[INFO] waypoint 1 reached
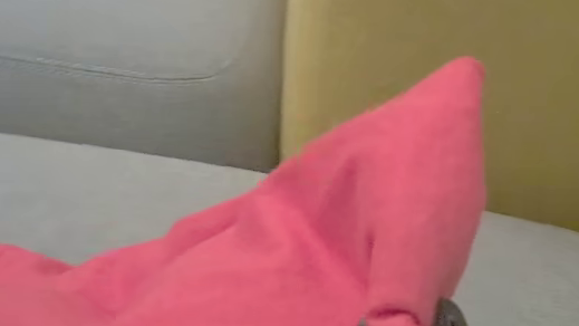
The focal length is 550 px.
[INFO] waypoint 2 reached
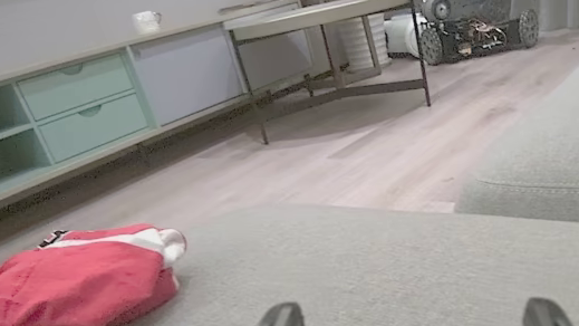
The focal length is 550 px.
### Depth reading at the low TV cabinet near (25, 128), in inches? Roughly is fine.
Roughly 84 inches

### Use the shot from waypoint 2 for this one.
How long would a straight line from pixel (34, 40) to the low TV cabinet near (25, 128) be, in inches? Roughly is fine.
Roughly 20 inches

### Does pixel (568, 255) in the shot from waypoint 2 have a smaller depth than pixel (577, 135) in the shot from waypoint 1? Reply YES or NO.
YES

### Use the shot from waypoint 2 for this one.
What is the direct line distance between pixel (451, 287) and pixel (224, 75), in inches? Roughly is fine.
Roughly 97 inches

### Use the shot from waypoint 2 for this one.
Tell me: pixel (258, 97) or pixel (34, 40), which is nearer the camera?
Pixel (34, 40)

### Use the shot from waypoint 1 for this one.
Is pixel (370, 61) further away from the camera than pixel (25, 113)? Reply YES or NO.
NO

